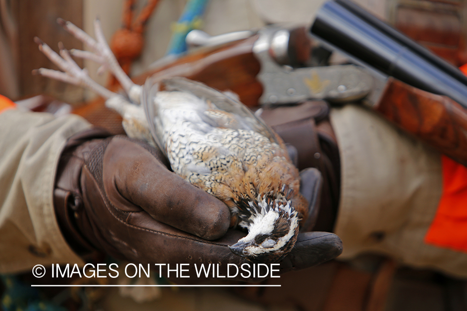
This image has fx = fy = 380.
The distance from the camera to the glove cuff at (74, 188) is 31.6 centimeters.
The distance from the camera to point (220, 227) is 24.0 centimeters.
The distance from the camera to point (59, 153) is 32.6 centimeters.
